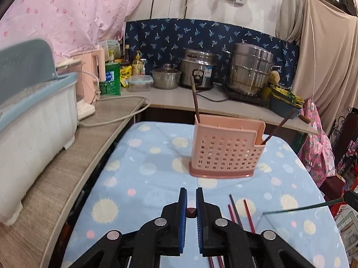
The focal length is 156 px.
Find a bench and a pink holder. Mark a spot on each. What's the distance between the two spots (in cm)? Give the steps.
Bench: at (145, 179), depth ≈ 37.1 cm
Pink holder: at (227, 148), depth ≈ 35.2 cm
Difference across the image ≈ 21.2 cm
Depth difference = 37.1 − 35.2 = 1.9 cm
Total distance = √(difference across the image² + depth difference²) = √(21.2² + 1.9²) = 21.3 cm
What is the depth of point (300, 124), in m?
0.797
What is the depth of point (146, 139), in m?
0.507
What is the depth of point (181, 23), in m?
0.875
